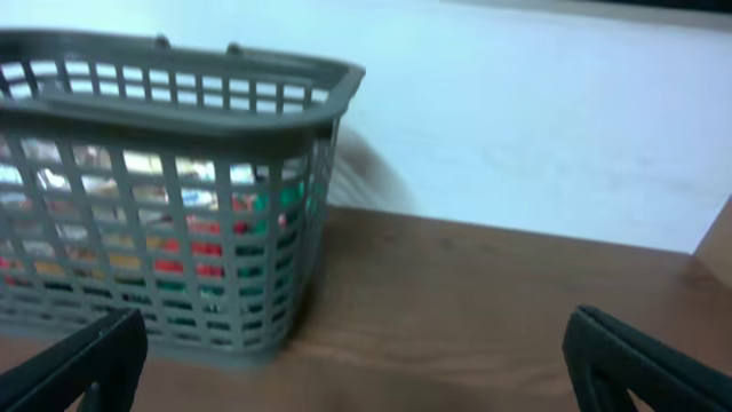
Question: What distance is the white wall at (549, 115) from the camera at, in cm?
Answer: 59.5 cm

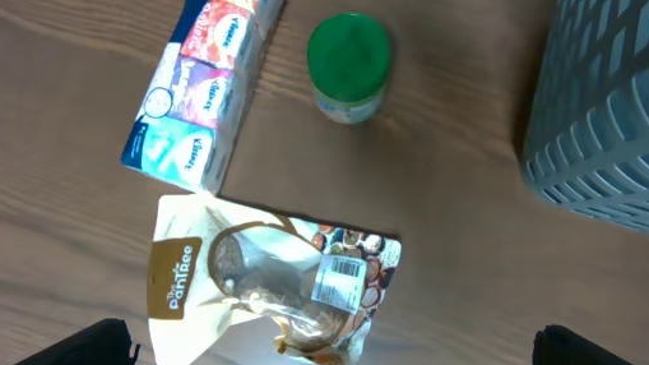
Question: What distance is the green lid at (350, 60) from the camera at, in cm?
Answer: 32.8 cm

